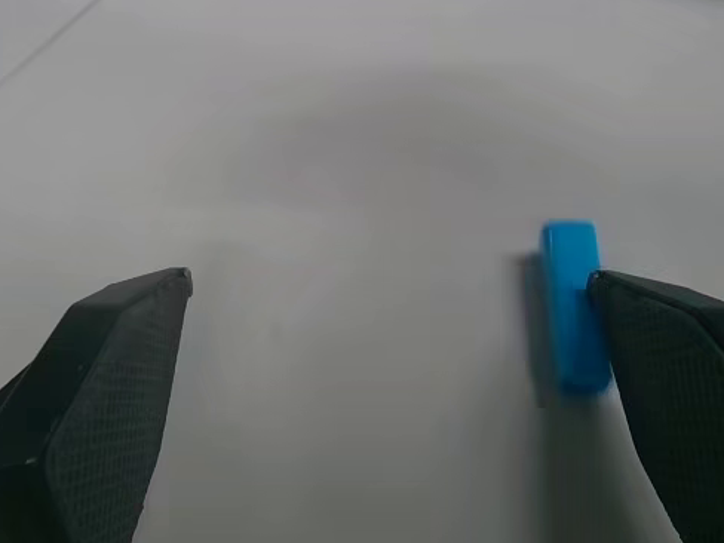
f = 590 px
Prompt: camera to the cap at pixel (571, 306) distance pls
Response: 4.2 in

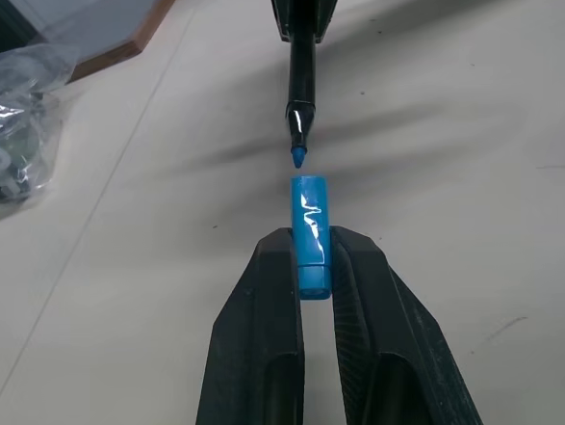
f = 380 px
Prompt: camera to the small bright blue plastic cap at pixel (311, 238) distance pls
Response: 3.8 in

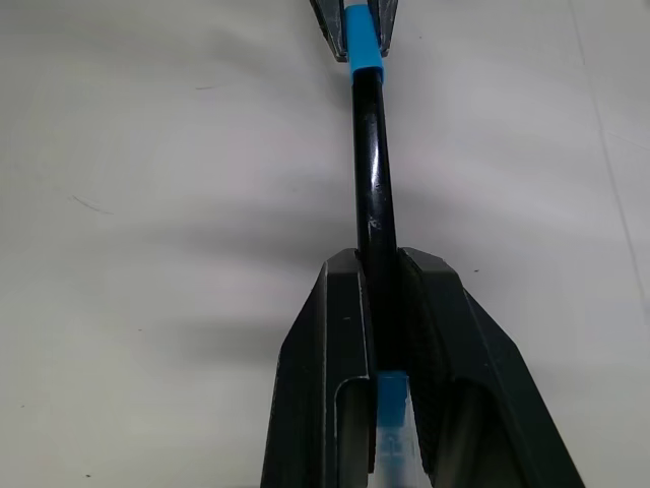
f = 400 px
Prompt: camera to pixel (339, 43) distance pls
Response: 4.8 in

